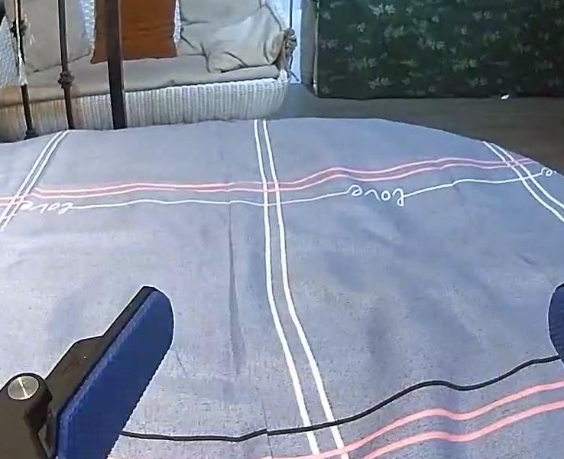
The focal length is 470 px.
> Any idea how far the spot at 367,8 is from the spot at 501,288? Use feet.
7.3
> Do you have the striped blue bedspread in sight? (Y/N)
Y
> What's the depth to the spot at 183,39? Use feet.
5.9
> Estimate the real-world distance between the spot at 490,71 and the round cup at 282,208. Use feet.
no round cup visible
